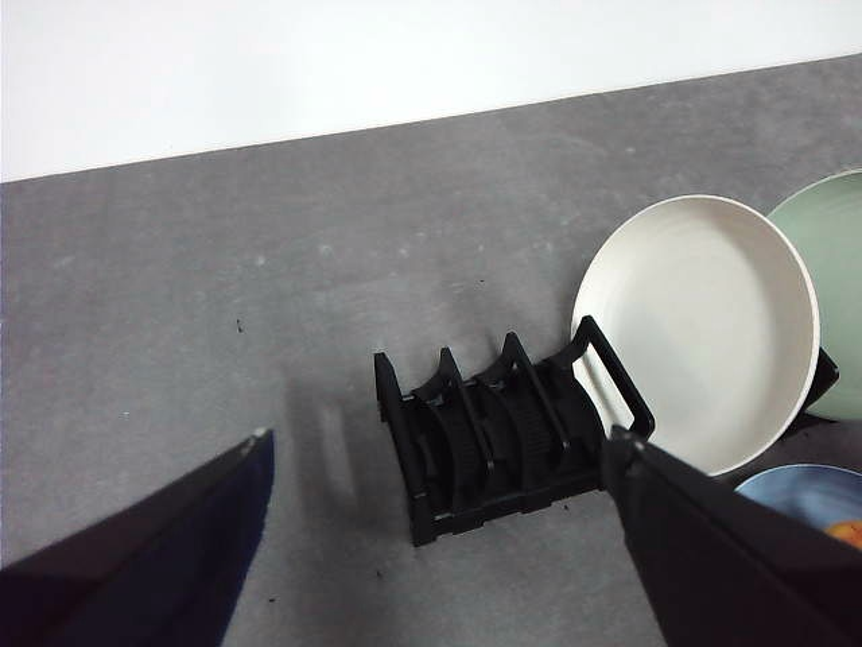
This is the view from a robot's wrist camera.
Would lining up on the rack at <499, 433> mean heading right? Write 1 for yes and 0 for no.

1

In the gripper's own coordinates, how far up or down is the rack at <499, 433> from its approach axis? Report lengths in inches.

7.1 down

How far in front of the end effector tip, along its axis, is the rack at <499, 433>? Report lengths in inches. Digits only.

12.2

